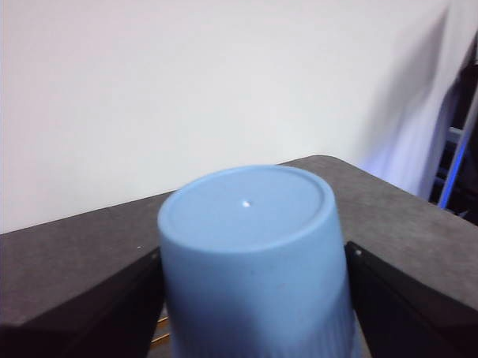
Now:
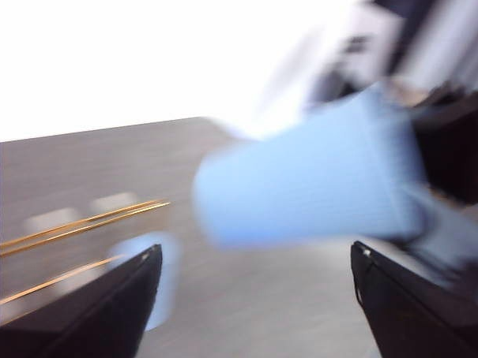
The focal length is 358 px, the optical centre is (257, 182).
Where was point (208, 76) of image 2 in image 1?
[313, 107]
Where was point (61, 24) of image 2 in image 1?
[134, 67]
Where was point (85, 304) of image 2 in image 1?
on the gripper
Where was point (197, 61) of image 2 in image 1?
[298, 90]
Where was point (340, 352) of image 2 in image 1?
out of view
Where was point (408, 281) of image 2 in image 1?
on the gripper
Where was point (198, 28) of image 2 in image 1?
[295, 50]
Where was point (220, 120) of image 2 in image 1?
[335, 159]
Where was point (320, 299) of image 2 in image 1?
out of view
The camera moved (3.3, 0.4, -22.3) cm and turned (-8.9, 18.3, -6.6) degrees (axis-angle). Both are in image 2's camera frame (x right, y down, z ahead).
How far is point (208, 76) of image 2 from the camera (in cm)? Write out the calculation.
Same point in image 1: (313, 107)
Lens distortion: small
Corrected for the turn = (313, 107) rotated by (8.9, -18.3, 6.6) degrees = (210, 47)
Disparity in y = 47 - 76 = -29 px
Pixels from centre = 47 - 182 = -135 px
Depth = (focal length × move down - pixels from centre × move ahead) / disparity = (358 × 0.4 - (-135) × (-22.3)) / (-29) = (143.2 - 3010.5) / (-29) = -2867.3 / (-29) = 98.9 cm
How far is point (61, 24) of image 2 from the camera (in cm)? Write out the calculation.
Same point in image 1: (134, 67)
Lens distortion: small
Corrected for the turn = (134, 67) rotated by (8.9, -18.3, 6.6) degrees = (-9, -53)
Disparity in y = -53 - 24 = -77 px
Pixels from centre = -53 - 182 = -235 px
Depth = (focal length × move down - pixels from centre × move ahead) / disparity = (358 × 0.4 - (-235) × (-22.3)) / (-77) = (143.2 - 5240.5) / (-77) = -5097.3 / (-77) = 66.2 cm
